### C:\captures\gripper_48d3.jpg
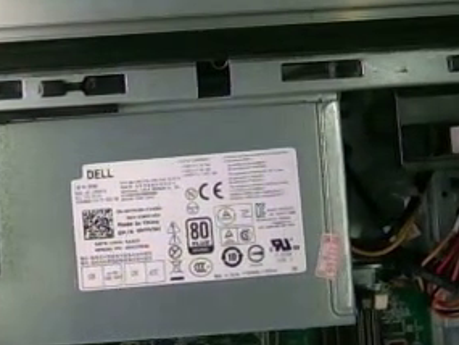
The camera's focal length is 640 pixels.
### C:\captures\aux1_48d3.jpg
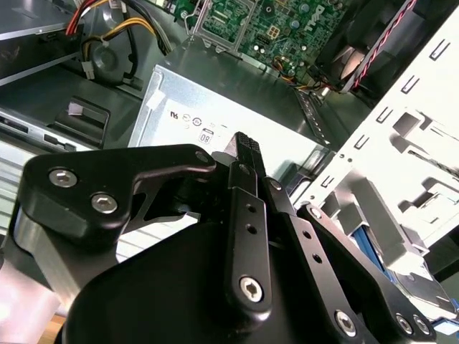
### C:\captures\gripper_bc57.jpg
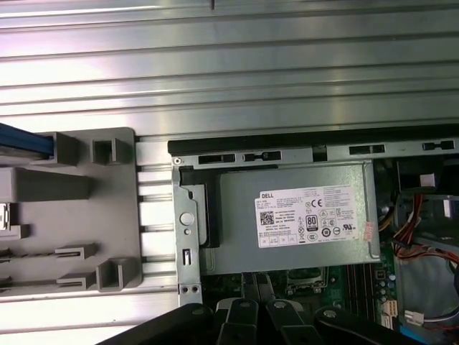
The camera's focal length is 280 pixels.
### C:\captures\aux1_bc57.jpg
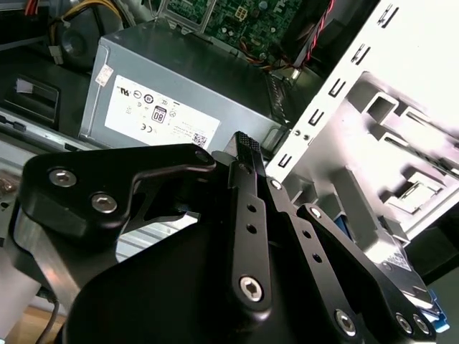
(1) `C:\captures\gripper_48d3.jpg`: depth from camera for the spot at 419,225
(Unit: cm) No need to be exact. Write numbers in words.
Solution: Thirty-nine centimetres
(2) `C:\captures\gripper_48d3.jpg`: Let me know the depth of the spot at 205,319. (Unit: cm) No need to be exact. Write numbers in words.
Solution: Twenty-two centimetres
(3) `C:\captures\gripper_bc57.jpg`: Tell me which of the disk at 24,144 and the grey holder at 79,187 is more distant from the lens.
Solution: The grey holder
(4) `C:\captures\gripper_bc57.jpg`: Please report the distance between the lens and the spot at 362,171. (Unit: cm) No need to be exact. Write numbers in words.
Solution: Twenty-two centimetres
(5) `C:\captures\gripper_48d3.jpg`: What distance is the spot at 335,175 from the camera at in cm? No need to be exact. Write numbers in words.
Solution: Twenty-three centimetres
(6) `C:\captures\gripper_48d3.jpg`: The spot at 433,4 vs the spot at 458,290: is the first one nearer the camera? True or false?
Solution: False
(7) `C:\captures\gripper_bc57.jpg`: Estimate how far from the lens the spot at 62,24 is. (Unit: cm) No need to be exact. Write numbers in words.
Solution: Thirty-eight centimetres
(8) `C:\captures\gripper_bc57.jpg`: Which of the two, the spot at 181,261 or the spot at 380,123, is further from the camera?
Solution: The spot at 380,123
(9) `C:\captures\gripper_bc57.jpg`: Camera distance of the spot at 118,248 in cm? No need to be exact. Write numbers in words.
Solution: Thirty-six centimetres
